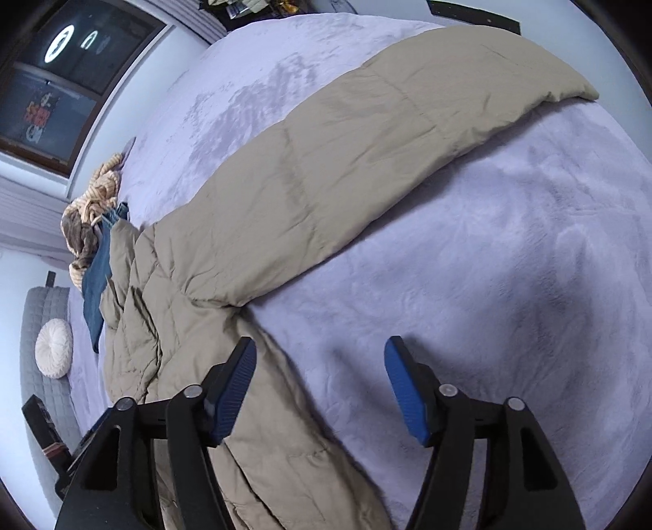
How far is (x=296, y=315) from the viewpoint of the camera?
0.181 m

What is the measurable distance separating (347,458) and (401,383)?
0.091 meters

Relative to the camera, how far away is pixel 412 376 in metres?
0.082

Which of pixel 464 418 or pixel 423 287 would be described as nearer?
pixel 464 418

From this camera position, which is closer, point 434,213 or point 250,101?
point 434,213

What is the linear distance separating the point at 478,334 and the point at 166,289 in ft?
1.016

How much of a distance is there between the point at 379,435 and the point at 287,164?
0.690 feet

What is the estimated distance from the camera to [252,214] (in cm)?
19.9

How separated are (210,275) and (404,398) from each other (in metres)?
0.191

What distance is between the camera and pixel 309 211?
169 millimetres

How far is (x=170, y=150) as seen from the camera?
494 mm

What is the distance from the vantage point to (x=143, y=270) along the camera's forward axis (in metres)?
0.300

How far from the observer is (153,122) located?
29.90 inches

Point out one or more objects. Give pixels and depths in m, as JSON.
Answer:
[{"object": "outstretched sleeve", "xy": [346, 155], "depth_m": 0.162}]

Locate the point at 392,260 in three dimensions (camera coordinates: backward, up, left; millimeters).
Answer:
(-145, 10, -44)

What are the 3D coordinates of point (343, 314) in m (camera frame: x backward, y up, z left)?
(-0.159, -0.024, -0.016)

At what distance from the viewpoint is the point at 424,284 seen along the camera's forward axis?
131mm

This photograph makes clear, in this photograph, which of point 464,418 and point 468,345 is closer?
point 464,418
